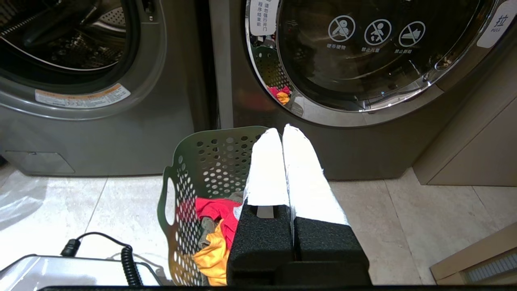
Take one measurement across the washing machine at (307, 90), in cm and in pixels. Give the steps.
Physical span ≈ 63.5 cm
Edge pixels: (217, 90), (470, 90)
Apparent span = 470 - 217 = 253 px
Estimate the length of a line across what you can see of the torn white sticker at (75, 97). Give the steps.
Physical span ≈ 25.2 cm
Edge pixels: (37, 101), (130, 93)
Apparent span = sqrt((130 - 37)^2 + (101 - 93)^2) = 93 px
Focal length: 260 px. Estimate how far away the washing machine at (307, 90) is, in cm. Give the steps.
Distance from the camera = focal length * physical span / apparent span = 260 * 63.5 / 253 = 65.3 cm
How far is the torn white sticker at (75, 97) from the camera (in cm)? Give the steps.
Distance from the camera = focal length * physical span / apparent span = 260 * 25.2 / 93 = 70.5 cm
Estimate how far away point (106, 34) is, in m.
1.05
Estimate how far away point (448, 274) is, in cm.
69.3
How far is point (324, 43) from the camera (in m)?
0.55
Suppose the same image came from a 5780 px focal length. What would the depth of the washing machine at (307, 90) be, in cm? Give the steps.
Distance from the camera = focal length * physical span / apparent span = 5780 * 63.5 / 253 = 1450.7 cm
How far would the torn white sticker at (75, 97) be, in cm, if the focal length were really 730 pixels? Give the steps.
Distance from the camera = focal length * physical span / apparent span = 730 * 25.2 / 93 = 197.8 cm
